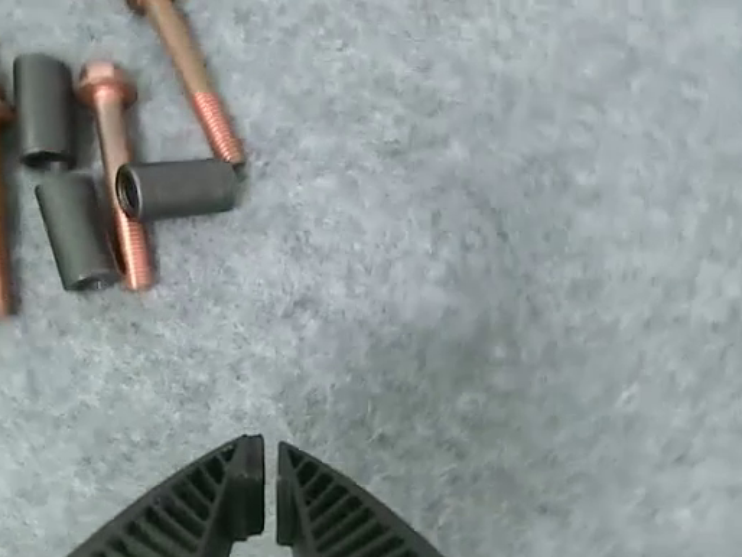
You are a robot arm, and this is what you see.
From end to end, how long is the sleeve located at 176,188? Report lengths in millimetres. 39
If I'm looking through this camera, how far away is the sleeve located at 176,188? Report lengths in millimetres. 203
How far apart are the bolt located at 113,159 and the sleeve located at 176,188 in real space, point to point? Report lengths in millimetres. 27
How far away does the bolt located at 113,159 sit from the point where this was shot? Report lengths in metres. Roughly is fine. 0.21
